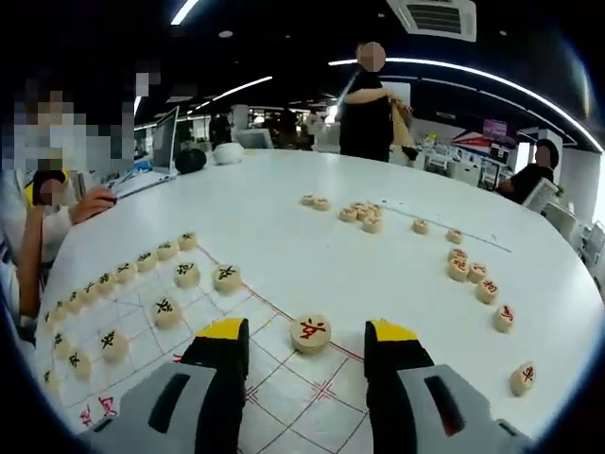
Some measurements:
depth of the point at (212,178) (millimeters) = 549
distance the point at (334,284) to the point at (388,247) (millimeters) = 94
lens-to-point at (295,177) distance (millimeters) = 521
the point at (388,247) observed depth (millimeters) = 224
which nearer the point at (334,284) vs the point at (350,60) = point at (334,284)
camera depth of the point at (471,287) (millimeters) = 150
